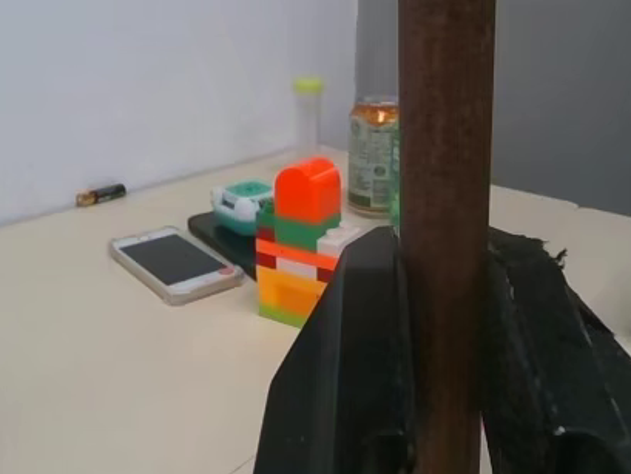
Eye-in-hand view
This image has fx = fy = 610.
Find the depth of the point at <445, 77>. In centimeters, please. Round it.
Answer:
The photo places the point at <445, 77> at a depth of 7 centimeters.
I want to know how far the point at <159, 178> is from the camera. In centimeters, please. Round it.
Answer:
Relative to the camera, the point at <159, 178> sits at a depth of 70 centimeters.
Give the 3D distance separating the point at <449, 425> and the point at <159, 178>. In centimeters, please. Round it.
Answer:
distance from the point at <449, 425> to the point at <159, 178> is roughly 65 centimeters
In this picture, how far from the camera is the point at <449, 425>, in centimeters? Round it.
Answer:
The point at <449, 425> sits 9 centimeters from the camera.
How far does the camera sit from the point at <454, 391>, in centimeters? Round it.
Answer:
Measured from the camera, the point at <454, 391> is 9 centimeters away.
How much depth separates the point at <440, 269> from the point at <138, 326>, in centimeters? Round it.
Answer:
Along the optical axis, the point at <138, 326> is offset behind the point at <440, 269> by 34 centimeters.
